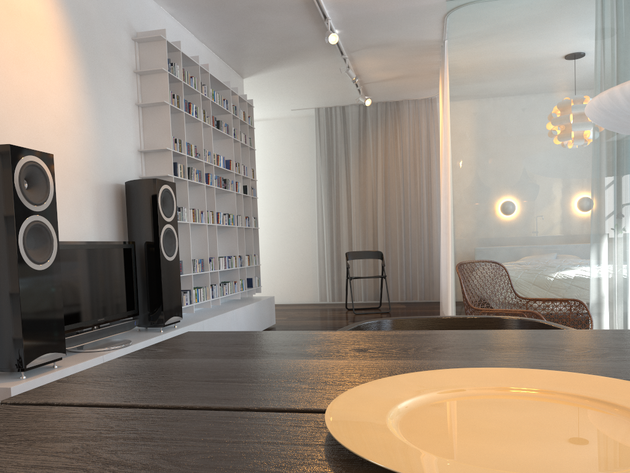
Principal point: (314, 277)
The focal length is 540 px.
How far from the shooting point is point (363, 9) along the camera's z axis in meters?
4.49

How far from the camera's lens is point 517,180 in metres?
4.36

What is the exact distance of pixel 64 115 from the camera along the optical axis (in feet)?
10.3

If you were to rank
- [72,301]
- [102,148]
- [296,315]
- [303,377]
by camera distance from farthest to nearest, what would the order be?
[296,315]
[102,148]
[72,301]
[303,377]

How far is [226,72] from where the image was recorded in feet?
18.7

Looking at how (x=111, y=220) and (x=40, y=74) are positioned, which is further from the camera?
(x=111, y=220)

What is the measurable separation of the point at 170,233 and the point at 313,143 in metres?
4.73

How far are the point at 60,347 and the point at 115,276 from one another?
0.77m

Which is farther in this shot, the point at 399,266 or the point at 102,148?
the point at 399,266

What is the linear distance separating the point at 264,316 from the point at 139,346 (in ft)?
8.03

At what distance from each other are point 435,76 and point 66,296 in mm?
5113

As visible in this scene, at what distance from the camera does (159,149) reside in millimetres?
3899

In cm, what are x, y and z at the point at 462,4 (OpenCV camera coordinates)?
(119, -218, 436)

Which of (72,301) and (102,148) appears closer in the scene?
(72,301)

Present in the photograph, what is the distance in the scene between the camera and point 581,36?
4.20 metres

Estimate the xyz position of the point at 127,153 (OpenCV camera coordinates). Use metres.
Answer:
(-1.30, -0.86, 3.78)

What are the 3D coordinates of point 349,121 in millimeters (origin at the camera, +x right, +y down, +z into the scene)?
(474, -2171, 7559)

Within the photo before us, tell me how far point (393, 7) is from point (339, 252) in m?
3.72

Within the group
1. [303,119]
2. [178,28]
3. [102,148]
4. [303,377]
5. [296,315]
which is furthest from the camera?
[303,119]

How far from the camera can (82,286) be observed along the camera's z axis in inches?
116

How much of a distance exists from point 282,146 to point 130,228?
15.9ft

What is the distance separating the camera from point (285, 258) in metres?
8.20

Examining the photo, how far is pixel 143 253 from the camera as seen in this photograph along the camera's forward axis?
354cm
